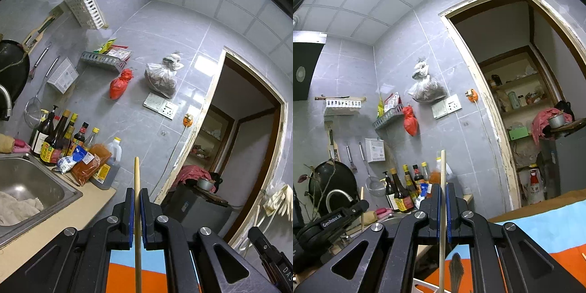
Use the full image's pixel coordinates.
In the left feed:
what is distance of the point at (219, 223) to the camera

~106.9cm

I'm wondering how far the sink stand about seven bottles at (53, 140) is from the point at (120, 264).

~54.1cm

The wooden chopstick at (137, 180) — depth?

~12.8cm

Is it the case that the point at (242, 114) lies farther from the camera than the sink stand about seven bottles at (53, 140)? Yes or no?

yes

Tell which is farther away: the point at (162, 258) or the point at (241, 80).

the point at (241, 80)

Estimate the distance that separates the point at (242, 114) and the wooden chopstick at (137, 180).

~225.5cm

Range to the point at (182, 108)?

~71.5cm

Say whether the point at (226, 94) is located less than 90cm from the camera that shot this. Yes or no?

no

